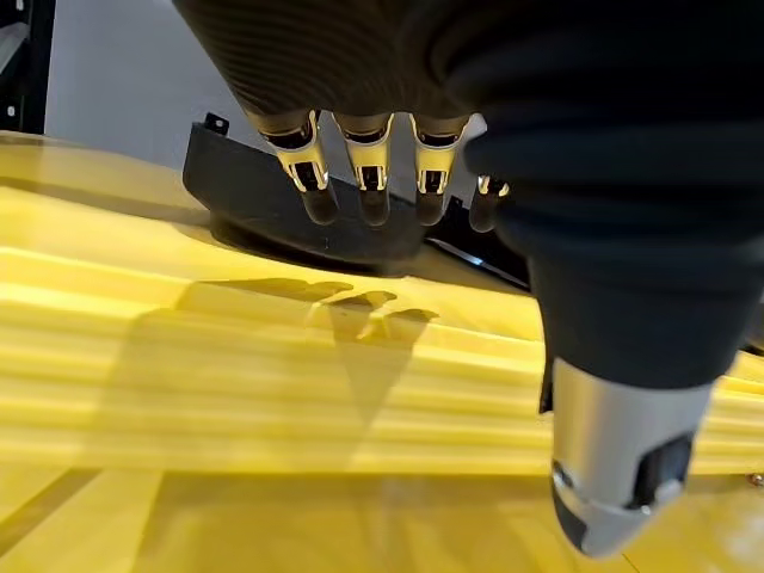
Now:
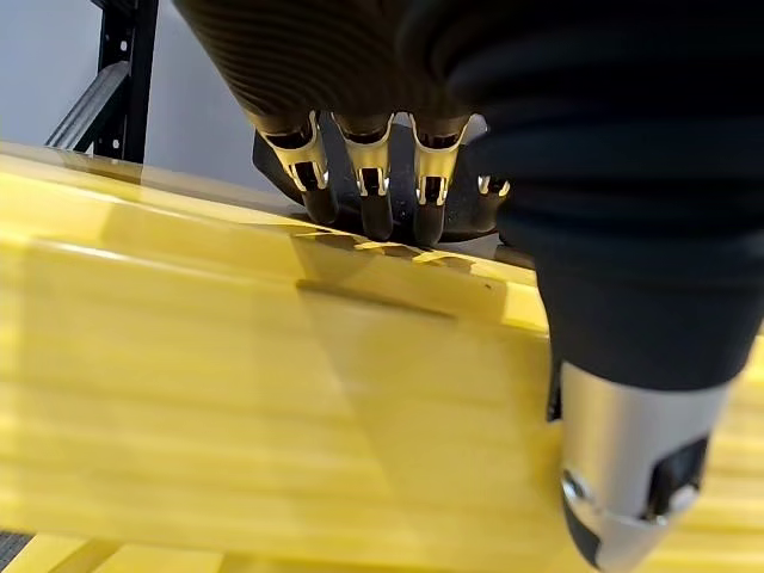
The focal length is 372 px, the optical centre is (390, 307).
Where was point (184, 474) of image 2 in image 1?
[178, 427]
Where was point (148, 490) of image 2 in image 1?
[154, 437]
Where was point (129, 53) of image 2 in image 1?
[27, 13]
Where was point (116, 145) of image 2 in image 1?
[11, 112]
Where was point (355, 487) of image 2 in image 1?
[285, 428]
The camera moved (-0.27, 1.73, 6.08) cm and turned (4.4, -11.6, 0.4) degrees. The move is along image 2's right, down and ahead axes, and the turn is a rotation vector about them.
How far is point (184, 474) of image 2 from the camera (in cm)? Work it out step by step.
Match in image 1: (178, 427)
Lens distortion: small
Corrected for the turn = (178, 427) rotated by (-4.4, 11.6, -0.4) degrees = (265, 448)
Disparity in x = 265 − 184 = 81 px
Pixels from centre = 265 − 390 = -125 px
Depth = (focal length × move right − pixels from centre × move ahead) ÷ disparity = (372 × (-0.27) − (-125) × 6.08) ÷ 81 = (-100.44 − (-760)) ÷ 81 = 659.56 ÷ 81 = 8.1 cm
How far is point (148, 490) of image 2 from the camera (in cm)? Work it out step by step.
Match in image 1: (154, 437)
Lens distortion: small
Corrected for the turn = (154, 437) rotated by (-4.4, 11.6, -0.4) degrees = (245, 457)
Disparity in x = 245 − 148 = 97 px
Pixels from centre = 245 − 390 = -145 px
Depth = (focal length × move right − pixels from centre × move ahead) ÷ disparity = (372 × (-0.27) − (-145) × 6.08) ÷ 97 = (-100.44 − (-881.6)) ÷ 97 = 781.16 ÷ 97 = 8.1 cm
